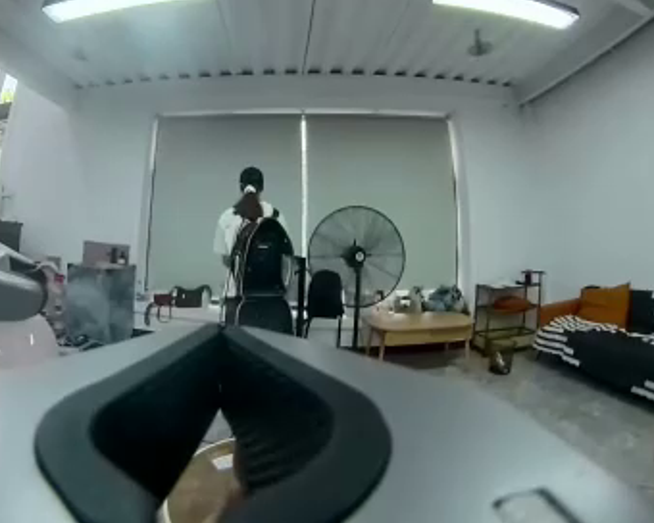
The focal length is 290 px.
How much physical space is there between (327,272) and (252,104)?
74.22 inches

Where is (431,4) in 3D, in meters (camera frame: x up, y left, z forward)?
(1.796, -0.948, 1.730)

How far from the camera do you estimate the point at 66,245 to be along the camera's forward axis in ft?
8.081

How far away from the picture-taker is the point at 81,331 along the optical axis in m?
2.113

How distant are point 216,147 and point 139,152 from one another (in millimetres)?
879

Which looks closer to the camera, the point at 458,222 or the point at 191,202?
the point at 191,202

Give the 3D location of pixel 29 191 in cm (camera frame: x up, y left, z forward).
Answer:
(67.1, 356.6, 227.5)

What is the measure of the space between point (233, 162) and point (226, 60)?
1082 mm

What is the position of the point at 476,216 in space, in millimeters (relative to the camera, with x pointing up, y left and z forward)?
(417, -1615, 3199)

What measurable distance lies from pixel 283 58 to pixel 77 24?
1.936m

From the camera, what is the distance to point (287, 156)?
117.16 inches

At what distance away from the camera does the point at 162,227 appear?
2797mm

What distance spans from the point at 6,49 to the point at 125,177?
1837 mm

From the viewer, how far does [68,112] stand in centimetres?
225.2

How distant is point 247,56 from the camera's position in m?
2.226

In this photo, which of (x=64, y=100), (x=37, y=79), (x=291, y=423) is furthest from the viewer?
(x=64, y=100)

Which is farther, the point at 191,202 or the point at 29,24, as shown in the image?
the point at 191,202

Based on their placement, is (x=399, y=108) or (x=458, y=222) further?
(x=458, y=222)

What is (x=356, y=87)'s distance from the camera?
2825mm

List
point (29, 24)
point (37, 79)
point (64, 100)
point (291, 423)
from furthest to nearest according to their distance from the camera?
1. point (64, 100)
2. point (37, 79)
3. point (29, 24)
4. point (291, 423)

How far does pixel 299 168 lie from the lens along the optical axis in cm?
301.0

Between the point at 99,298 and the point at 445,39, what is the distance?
390.1 cm

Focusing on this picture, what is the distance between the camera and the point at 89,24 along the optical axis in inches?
50.30
